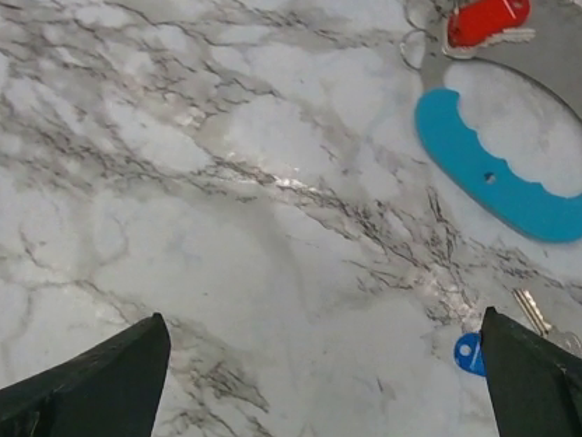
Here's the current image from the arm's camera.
point (199, 14) depth (from camera): 14 inches
point (346, 202) depth (from camera): 12 inches
point (419, 321) depth (from camera): 12 inches
point (435, 252) depth (from camera): 12 inches
point (342, 202) depth (from camera): 12 inches
point (144, 95) depth (from camera): 14 inches
point (144, 95)–point (435, 252) distance: 8 inches
